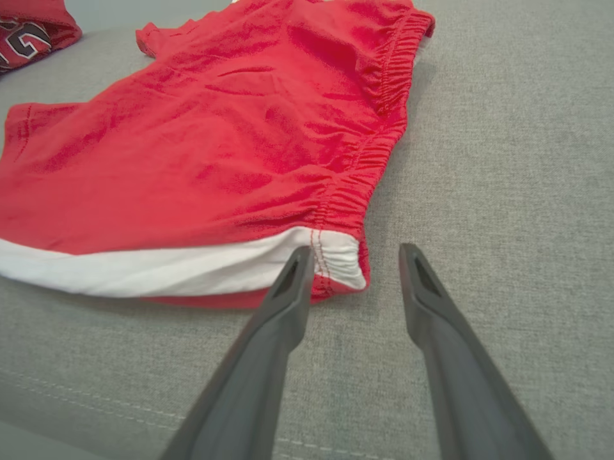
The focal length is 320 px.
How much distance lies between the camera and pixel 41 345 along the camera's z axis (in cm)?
18.1

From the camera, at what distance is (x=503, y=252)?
5.02 inches

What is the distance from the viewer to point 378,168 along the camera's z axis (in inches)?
5.42

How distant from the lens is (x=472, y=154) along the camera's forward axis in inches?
6.20

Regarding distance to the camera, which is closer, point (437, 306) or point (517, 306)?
point (437, 306)

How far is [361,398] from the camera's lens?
0.403 ft

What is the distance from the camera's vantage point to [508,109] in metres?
0.169

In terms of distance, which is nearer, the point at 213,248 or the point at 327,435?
the point at 327,435

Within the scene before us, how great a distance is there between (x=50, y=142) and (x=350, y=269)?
24.4 centimetres

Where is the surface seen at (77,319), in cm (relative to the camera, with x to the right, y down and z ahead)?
(-12.0, 4.7, 17.8)

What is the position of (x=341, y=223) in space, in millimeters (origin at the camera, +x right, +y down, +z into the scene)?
(13, -2, 118)

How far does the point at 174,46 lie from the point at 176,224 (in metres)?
0.200

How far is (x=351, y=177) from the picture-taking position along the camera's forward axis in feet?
0.430

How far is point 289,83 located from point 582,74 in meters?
0.184

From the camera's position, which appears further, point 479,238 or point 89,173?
point 89,173

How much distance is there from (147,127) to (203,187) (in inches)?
3.36

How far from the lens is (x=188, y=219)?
0.175 m
